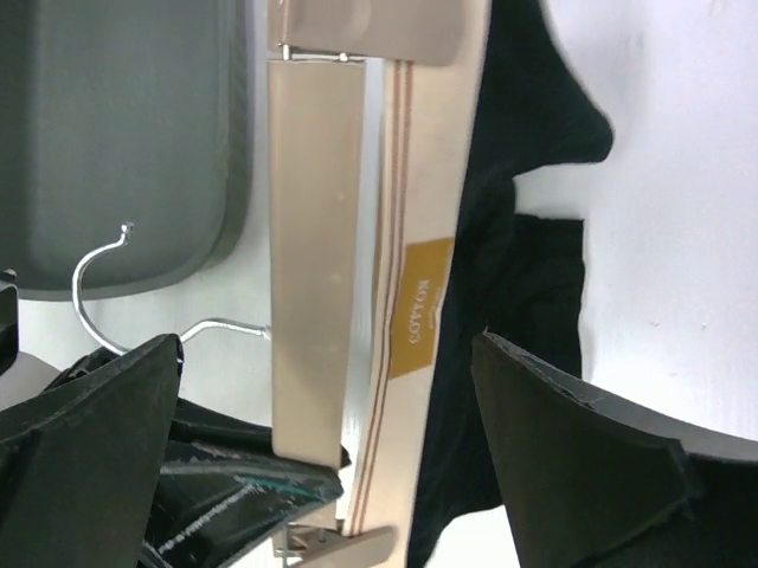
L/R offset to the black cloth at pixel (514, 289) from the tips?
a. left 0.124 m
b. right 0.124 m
b
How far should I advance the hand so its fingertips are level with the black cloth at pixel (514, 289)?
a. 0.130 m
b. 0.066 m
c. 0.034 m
a
